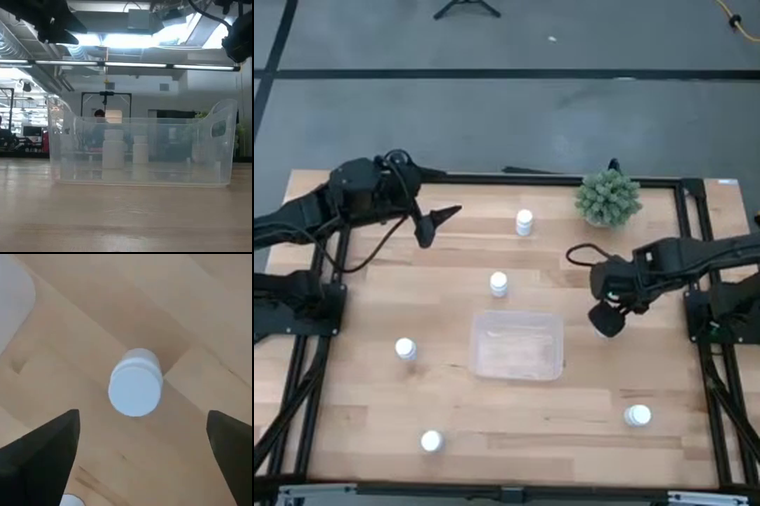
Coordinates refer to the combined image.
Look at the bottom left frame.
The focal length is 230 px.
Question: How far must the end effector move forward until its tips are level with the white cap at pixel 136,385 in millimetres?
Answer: 47 millimeters

